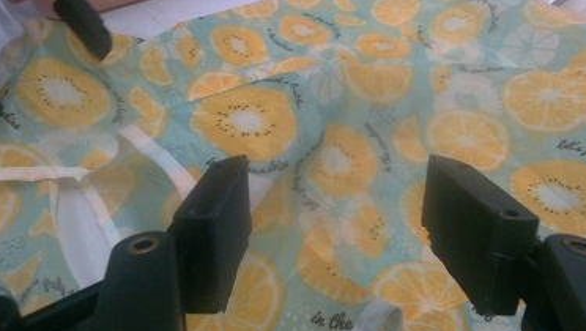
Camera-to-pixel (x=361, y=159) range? 0.207 m
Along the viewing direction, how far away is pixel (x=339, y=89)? 0.207 m
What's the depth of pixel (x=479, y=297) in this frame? 0.073 m
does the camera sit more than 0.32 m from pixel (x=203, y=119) no
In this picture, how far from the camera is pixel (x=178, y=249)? 0.073 m
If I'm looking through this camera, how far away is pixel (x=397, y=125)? 0.219 m
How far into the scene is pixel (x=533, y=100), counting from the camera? 0.209 m
